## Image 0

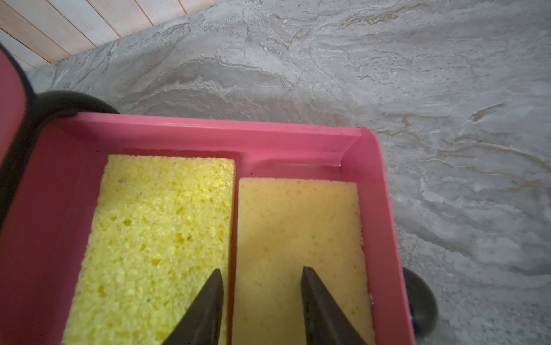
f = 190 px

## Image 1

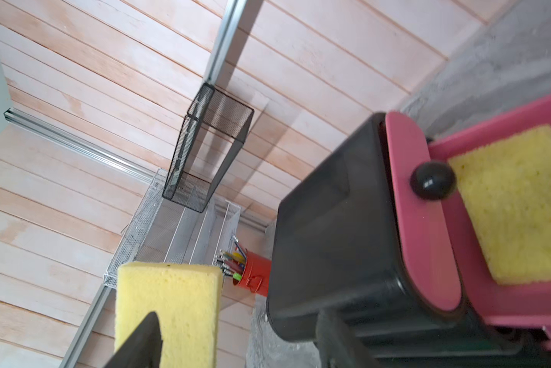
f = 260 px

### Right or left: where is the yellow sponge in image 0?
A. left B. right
A.

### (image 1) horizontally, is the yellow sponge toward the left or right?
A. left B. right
A.

